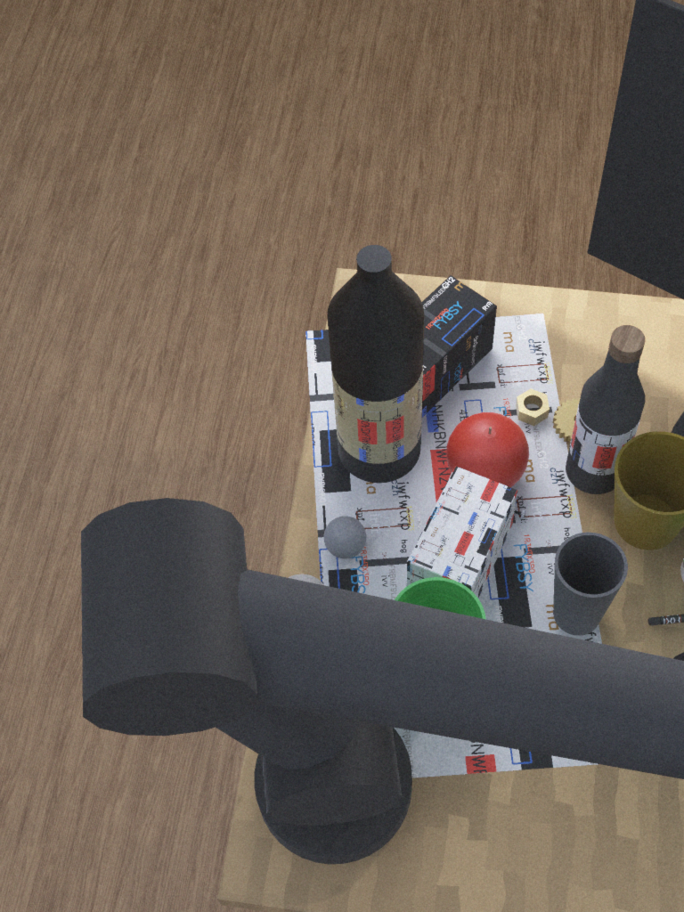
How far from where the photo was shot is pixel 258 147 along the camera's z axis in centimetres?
264.5

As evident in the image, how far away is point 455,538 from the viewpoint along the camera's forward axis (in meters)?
1.217

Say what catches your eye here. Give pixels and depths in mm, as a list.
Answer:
- bottle (377, 370): 1160 mm

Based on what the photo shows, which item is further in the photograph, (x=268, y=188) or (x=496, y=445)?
(x=268, y=188)

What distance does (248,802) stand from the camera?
1172mm

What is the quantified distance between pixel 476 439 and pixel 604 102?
5.333 ft

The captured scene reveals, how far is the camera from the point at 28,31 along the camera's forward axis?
2852 mm

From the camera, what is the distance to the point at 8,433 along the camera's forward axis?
2.311 metres

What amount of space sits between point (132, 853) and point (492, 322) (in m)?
1.034

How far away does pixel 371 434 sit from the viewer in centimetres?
125.6

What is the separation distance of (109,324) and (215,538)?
1682 millimetres

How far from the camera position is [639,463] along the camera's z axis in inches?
50.05

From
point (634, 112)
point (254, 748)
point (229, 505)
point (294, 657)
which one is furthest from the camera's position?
point (229, 505)

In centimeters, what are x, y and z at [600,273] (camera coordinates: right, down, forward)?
(49.3, -34.7, 244.2)

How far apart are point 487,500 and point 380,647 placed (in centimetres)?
43.7

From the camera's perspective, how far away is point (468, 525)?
1.223 m

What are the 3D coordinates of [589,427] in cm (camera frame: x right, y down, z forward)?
(23.7, -2.7, 122.8)

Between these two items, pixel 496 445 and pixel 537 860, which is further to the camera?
pixel 496 445
